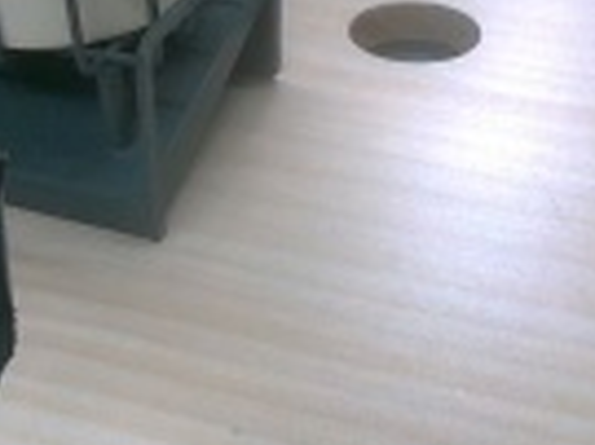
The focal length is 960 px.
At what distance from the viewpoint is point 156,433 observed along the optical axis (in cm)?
21.9

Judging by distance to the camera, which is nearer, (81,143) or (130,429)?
(130,429)

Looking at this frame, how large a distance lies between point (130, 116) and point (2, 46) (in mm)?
40

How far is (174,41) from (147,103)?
53 millimetres

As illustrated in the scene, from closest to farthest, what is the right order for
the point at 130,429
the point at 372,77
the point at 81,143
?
1. the point at 130,429
2. the point at 81,143
3. the point at 372,77

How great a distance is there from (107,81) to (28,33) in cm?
2.5

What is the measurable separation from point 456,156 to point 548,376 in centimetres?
9.1

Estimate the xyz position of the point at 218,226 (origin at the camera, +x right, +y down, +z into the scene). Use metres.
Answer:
(-0.023, 0.001, 0.275)

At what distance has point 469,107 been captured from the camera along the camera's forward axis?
0.322 meters

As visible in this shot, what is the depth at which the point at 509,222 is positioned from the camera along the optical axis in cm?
27.5

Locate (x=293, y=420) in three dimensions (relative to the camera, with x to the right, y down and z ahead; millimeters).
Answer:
(-1, 44, 221)

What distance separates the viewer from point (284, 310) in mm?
249

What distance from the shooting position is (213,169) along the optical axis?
0.974 ft

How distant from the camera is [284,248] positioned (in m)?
0.267

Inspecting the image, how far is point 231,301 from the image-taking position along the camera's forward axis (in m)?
0.251

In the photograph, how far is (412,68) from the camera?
0.343 metres

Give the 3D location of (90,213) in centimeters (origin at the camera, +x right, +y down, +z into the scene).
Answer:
(-5.9, -0.3, 27.3)

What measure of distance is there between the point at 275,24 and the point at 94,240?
0.105 meters

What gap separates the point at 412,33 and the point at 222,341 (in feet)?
0.604

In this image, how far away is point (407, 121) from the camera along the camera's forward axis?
316mm

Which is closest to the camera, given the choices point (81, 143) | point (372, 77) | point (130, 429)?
point (130, 429)
